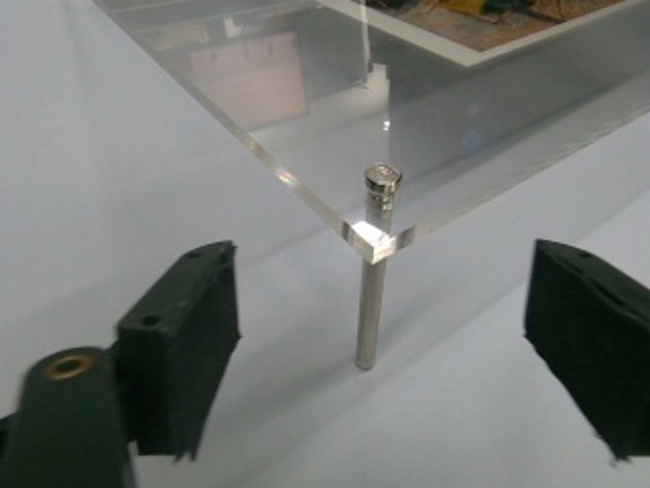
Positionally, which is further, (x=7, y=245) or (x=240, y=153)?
(x=240, y=153)

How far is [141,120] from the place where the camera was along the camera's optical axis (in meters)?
0.185

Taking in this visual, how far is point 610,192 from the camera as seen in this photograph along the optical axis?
20.3cm

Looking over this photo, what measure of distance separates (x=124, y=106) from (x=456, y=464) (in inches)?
7.25

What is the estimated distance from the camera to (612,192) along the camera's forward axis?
0.203 m

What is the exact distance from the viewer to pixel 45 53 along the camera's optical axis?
19.9 cm

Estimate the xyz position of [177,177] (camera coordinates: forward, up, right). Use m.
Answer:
(0.171, 0.026, -0.057)

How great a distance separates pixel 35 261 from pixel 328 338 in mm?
98

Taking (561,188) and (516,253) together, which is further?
(561,188)

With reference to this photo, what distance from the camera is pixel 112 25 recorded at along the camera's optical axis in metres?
0.216

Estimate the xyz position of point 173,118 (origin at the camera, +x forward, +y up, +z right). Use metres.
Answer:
(0.188, 0.053, -0.064)

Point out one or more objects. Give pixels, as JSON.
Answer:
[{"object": "acrylic sheet", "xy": [474, 112]}, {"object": "corner pin", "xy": [372, 306]}]

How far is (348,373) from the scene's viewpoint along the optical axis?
0.454ft

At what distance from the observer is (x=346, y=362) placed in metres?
0.140

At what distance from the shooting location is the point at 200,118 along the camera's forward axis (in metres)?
0.191

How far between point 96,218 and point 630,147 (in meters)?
0.252

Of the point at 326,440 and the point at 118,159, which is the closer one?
the point at 326,440

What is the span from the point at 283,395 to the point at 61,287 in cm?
7.8
